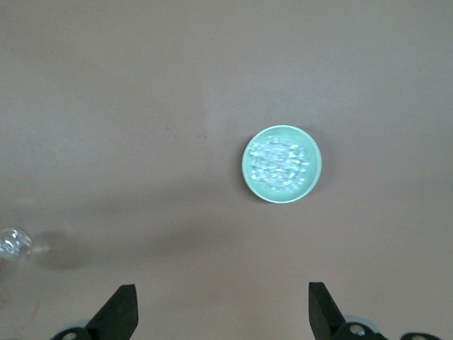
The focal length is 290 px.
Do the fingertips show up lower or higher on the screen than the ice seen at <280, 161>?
lower
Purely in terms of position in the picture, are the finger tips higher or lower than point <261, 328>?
higher
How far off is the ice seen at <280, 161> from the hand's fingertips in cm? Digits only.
38.4
